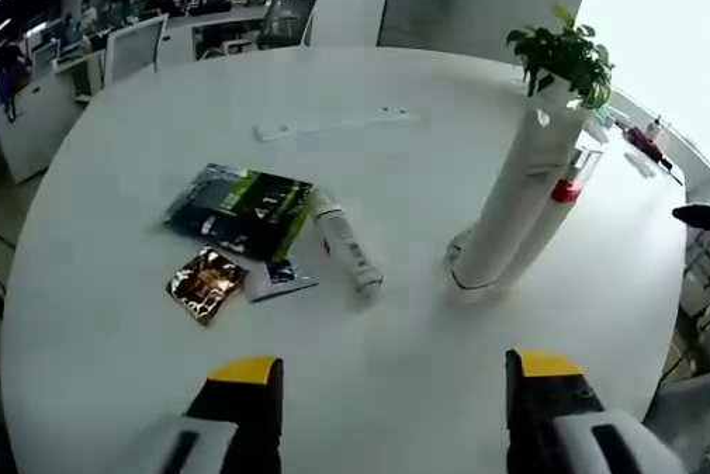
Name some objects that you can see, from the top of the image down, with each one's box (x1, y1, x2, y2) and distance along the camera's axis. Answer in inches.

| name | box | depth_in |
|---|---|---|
| green potted plant | [506, 6, 613, 110] | 26.7 |
| white cylinder | [451, 79, 586, 290] | 5.5 |
| white plastic strip | [253, 107, 419, 142] | 15.9 |
| black green package | [164, 165, 312, 262] | 11.2 |
| white tube | [311, 187, 384, 298] | 10.4 |
| shiny brown packet | [166, 246, 247, 326] | 8.5 |

